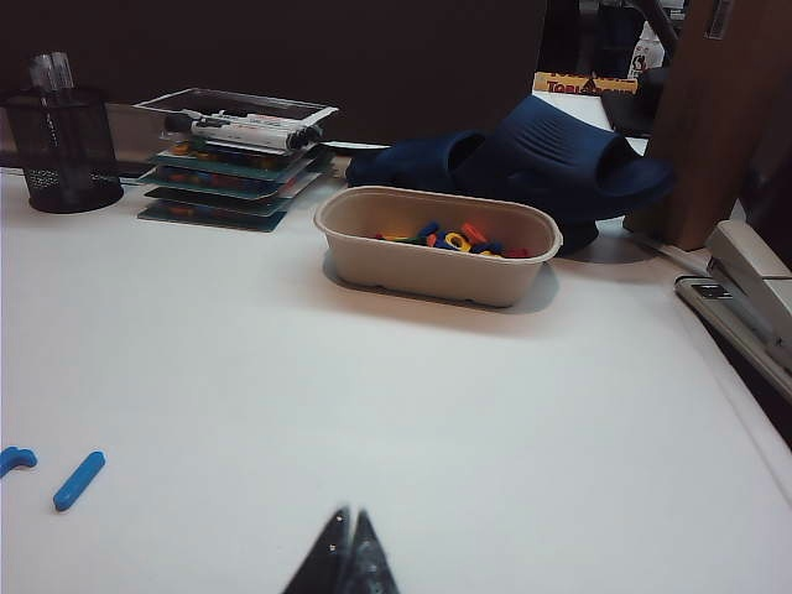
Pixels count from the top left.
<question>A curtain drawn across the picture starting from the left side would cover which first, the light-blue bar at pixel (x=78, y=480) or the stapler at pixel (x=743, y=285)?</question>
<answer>the light-blue bar</answer>
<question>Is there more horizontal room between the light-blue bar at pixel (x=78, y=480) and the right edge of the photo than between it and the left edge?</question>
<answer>yes</answer>
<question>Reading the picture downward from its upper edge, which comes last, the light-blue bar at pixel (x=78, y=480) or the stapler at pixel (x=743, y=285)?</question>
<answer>the light-blue bar</answer>
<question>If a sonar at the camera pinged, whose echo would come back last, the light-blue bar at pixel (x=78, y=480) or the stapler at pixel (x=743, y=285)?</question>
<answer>the stapler</answer>
